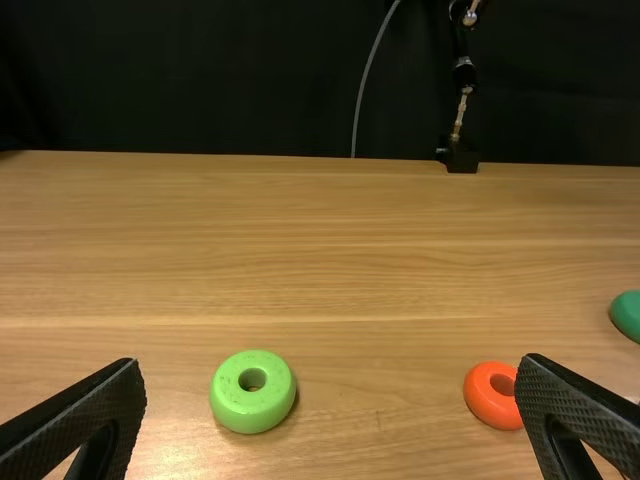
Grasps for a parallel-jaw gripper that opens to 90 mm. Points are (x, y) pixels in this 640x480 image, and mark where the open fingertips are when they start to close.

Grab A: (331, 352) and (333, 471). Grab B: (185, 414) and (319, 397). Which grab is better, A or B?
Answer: B

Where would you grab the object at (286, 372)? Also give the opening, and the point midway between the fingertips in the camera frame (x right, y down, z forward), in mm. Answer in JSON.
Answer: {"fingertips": [[193, 403], [310, 389]], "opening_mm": 72, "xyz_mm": [-43, 99, 243]}

